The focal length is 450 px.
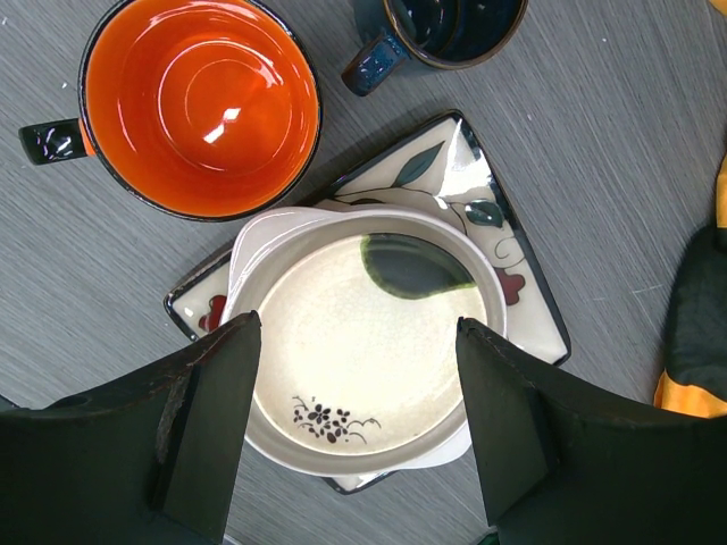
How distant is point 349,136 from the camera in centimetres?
26.5

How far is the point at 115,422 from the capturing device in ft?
0.21

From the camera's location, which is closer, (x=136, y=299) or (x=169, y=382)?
(x=169, y=382)

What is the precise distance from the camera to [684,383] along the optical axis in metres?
0.36

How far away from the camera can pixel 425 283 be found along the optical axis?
0.27 m

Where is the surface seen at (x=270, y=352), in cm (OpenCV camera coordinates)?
(-5.6, 4.8, 26.4)

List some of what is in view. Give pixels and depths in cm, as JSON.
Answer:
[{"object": "orange mug", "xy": [200, 107], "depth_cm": 23.6}, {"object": "square flowered plate", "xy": [500, 245], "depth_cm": 29.2}, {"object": "dark-blue cup", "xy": [449, 27], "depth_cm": 24.0}, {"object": "cream round bowl", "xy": [365, 365], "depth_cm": 28.8}]

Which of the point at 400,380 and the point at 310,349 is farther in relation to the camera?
the point at 400,380

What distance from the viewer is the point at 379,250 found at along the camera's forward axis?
0.25m

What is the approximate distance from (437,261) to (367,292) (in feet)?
0.15

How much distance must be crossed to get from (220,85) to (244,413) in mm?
180

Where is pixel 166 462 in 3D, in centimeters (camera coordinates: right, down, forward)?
(-3.6, 3.5, 8.0)

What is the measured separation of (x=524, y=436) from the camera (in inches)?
3.34

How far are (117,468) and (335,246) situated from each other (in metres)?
0.19

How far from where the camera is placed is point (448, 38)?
24.0cm

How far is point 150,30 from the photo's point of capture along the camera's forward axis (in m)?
0.17

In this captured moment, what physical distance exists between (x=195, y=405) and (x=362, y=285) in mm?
180

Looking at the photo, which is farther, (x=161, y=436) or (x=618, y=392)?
(x=618, y=392)
